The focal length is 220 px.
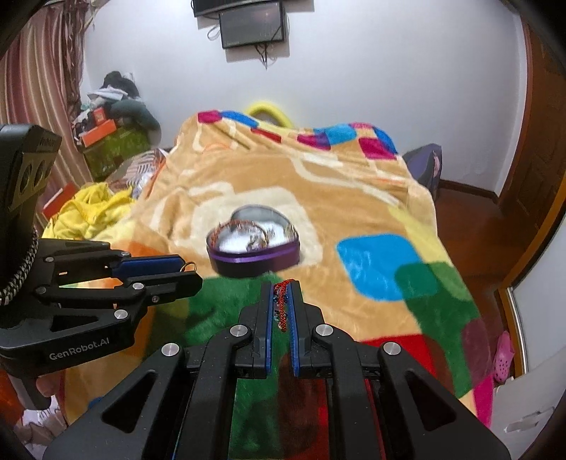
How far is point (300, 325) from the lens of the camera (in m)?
0.082

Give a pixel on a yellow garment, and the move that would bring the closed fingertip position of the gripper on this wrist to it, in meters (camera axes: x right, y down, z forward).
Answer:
(92, 209), offset (-0.576, -0.114, 0.375)

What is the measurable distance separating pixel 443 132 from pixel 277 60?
4.036ft

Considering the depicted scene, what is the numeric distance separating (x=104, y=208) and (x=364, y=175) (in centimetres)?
72.0

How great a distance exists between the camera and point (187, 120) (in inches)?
27.05

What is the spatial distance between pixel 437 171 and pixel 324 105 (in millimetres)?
828

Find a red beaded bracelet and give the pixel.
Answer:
[282,304]

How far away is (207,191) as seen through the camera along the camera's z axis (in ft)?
1.208

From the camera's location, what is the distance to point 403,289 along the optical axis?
7.72 inches

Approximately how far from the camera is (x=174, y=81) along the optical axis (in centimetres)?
120.2

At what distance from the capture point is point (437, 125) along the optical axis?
1.066 meters

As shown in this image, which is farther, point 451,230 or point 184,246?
point 451,230

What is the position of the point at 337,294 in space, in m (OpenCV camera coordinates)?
(0.060, 0.059, 0.201)

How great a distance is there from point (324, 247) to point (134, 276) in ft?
0.674

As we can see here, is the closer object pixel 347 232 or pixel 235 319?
pixel 235 319

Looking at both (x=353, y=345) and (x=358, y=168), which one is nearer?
(x=353, y=345)

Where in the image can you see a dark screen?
[253,23]

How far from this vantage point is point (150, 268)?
0.460 ft

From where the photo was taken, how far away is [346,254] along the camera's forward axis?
24.4 cm

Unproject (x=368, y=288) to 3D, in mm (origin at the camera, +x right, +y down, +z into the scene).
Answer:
(93, 55, 202)
